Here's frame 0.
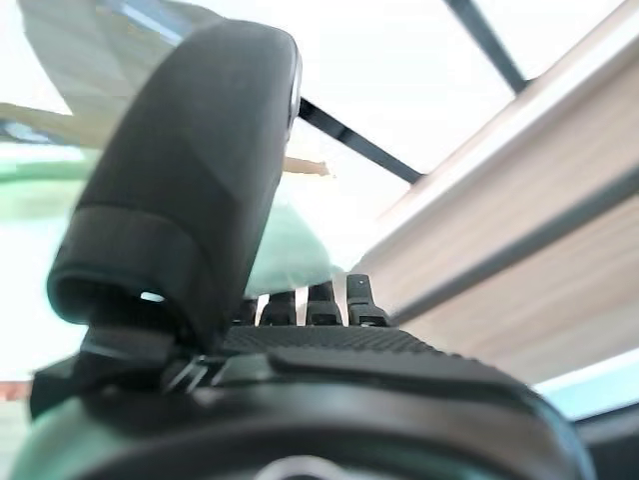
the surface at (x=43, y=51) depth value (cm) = 11
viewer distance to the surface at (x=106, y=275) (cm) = 5
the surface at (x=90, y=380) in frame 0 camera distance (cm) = 5
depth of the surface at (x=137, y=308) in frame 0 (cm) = 5
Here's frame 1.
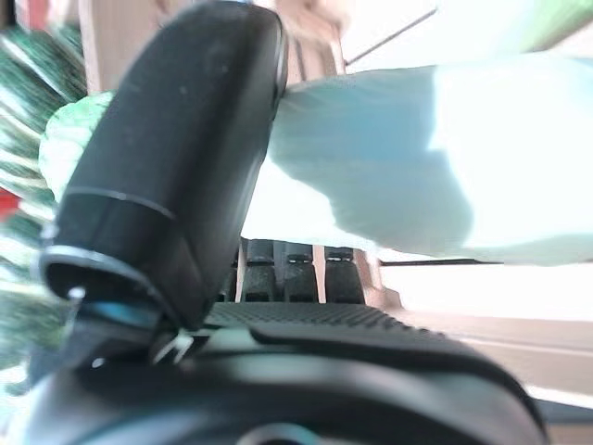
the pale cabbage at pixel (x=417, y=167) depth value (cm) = 9
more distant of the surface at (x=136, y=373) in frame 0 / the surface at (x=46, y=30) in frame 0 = surface at (x=46, y=30) in frame 0
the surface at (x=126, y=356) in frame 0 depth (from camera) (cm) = 5
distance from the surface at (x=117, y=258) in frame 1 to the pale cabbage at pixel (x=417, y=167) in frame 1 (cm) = 9
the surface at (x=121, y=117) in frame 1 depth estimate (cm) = 6
